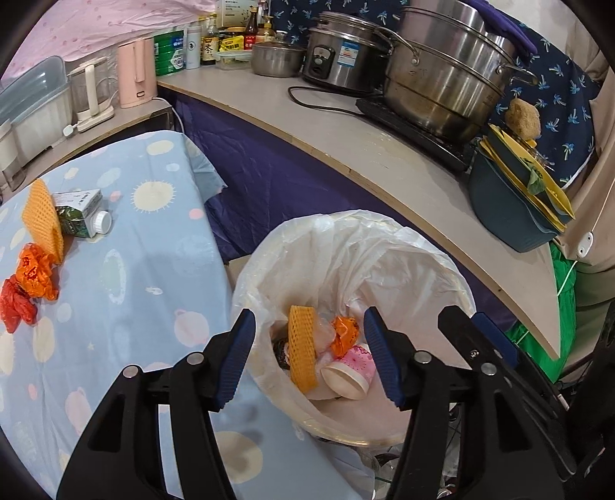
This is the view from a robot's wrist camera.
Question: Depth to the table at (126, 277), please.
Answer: about 7.7 in

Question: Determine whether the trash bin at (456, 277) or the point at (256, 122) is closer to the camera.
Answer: the trash bin at (456, 277)

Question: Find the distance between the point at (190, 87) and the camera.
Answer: about 19.1 in

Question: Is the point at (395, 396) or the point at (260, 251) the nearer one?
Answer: the point at (395, 396)

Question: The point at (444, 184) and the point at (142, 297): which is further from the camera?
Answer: the point at (444, 184)

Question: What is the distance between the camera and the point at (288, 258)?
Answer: about 9.6 in

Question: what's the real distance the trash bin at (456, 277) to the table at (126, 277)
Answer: about 14.8 in

